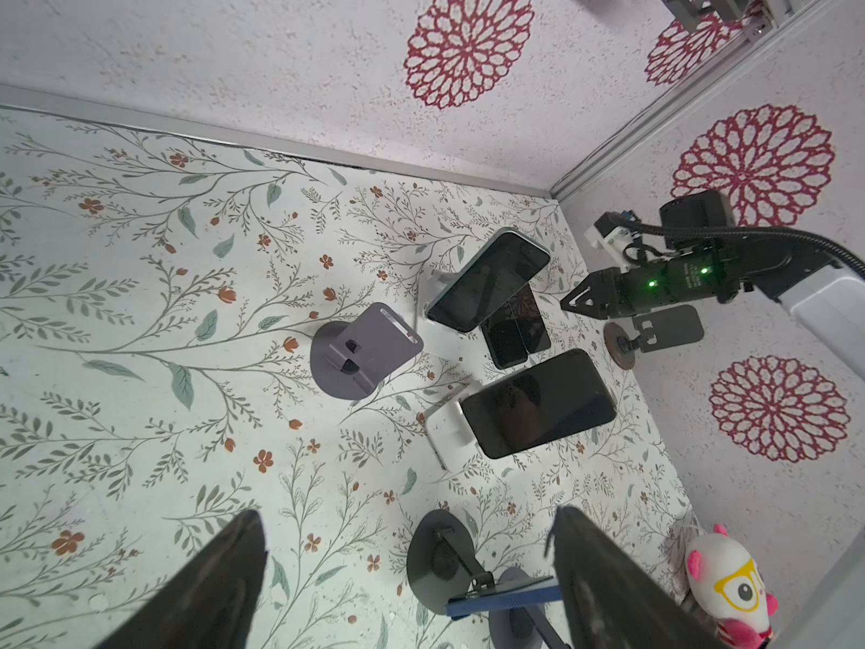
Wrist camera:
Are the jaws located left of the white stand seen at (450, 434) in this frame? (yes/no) Yes.
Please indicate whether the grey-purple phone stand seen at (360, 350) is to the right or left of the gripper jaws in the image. left
